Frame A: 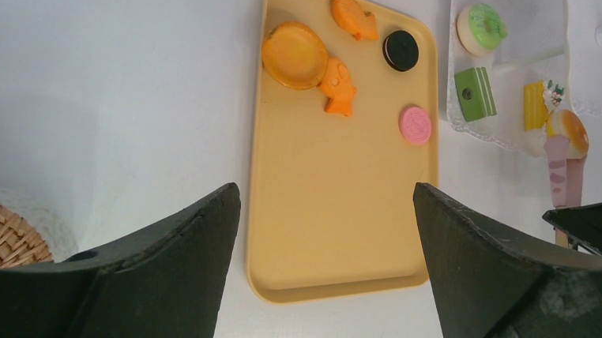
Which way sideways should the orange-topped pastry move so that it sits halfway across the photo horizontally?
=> Left
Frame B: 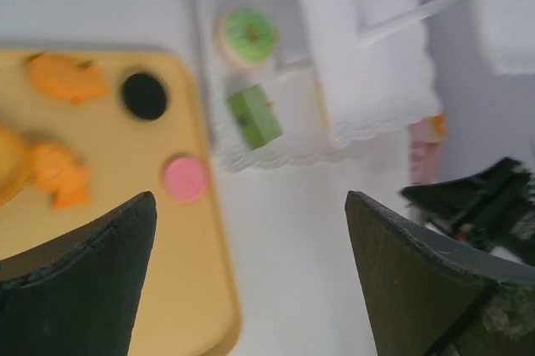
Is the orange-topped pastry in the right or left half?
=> Left
